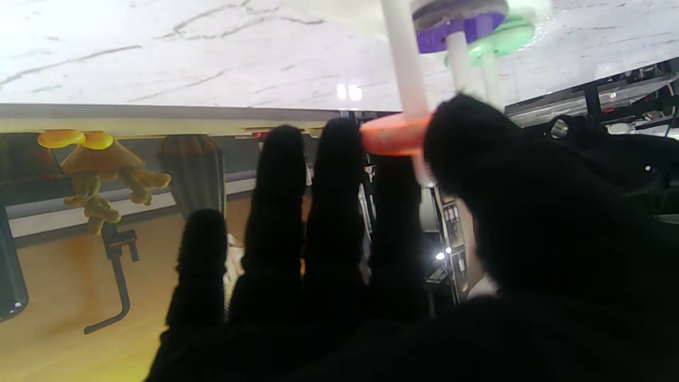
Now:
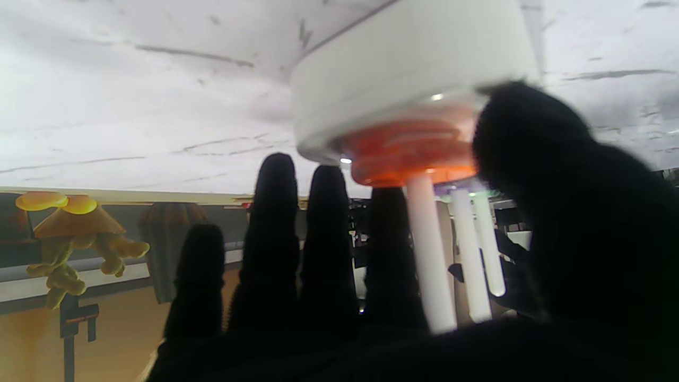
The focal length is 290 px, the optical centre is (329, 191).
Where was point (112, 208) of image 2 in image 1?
[128, 142]
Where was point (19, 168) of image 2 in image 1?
[25, 72]
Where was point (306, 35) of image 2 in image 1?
out of view
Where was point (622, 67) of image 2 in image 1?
out of view
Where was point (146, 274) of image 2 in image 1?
[172, 202]
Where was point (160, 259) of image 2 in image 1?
[182, 189]
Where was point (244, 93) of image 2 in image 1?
out of view
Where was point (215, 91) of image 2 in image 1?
out of view
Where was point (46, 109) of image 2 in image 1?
out of view
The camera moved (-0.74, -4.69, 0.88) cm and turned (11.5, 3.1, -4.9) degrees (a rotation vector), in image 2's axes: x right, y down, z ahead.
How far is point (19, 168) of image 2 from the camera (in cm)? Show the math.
In image 1: (25, 72)
Lens distortion: too large to triangulate
Depth by eye ≈ 19.3 cm
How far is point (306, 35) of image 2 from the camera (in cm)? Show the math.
In image 1: out of view, so can't triangulate
Depth by eye ≈ 9.8 cm
